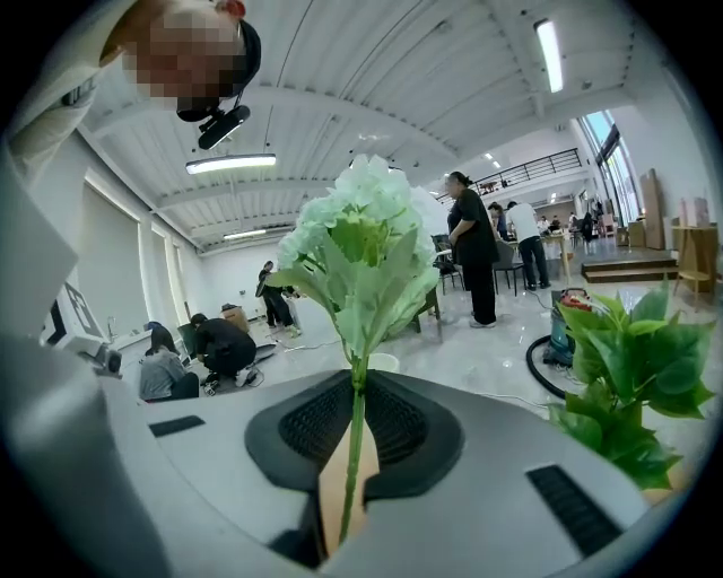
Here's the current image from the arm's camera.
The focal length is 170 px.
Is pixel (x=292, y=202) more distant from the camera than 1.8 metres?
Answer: Yep
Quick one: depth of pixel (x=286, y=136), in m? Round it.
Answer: Approximately 1.83 metres
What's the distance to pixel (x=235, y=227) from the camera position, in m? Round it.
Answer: Approximately 3.87 metres
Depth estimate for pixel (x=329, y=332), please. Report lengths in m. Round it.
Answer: Approximately 2.65 metres
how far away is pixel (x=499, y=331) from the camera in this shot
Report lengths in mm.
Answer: Approximately 1333 millimetres
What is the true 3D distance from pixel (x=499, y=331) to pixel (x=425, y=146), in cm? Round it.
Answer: Approximately 342 centimetres
